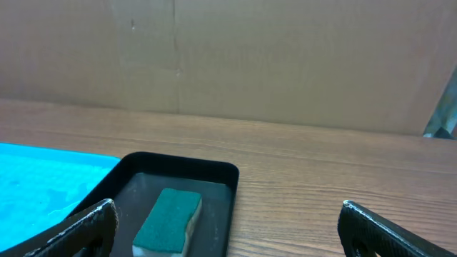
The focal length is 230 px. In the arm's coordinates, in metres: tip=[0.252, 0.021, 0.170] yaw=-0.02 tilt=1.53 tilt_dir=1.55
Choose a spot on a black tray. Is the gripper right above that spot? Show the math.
Black tray: pixel (146, 172)
Going straight down, the gripper lands: below the picture
Offset right in the picture ≈ -0.128 m
Offset up in the picture ≈ 0.247 m
Picture right, in the arm's axes = (cos(yaw), sin(yaw)) = (cos(-0.02), sin(-0.02)) = (1.000, -0.020)
Picture up, in the arm's axes = (-sin(yaw), cos(yaw)) = (0.020, 1.000)
Move = offset right × picture right + offset up × picture up = -0.128 × (1.000, -0.020) + 0.247 × (0.020, 1.000) = (-0.123, 0.250) m
Target = tip + move = (0.252, 0.021) + (-0.123, 0.250) = (0.129, 0.271) m
Length of the move = √((-0.123)² + 0.250²) = 0.279 m
Lined up (within 0.02 m)? 0.279 ≥ 0.02, so no
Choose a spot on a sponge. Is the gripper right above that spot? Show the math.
Sponge: pixel (162, 238)
Going straight down, the gripper lands: below the picture
Offset right in the picture ≈ -0.062 m
Offset up in the picture ≈ 0.102 m
Picture right, in the arm's axes = (cos(yaw), sin(yaw)) = (cos(-0.02), sin(-0.02)) = (1.000, -0.020)
Picture up, in the arm's axes = (-sin(yaw), cos(yaw)) = (0.020, 1.000)
Move = offset right × picture right + offset up × picture up = -0.062 × (1.000, -0.020) + 0.102 × (0.020, 1.000) = (-0.060, 0.103) m
Target = tip + move = (0.252, 0.021) + (-0.060, 0.103) = (0.192, 0.124) m
Length of the move = √((-0.060)² + 0.103²) = 0.119 m
Lined up (within 0.02 m)? 0.119 ≥ 0.02, so no
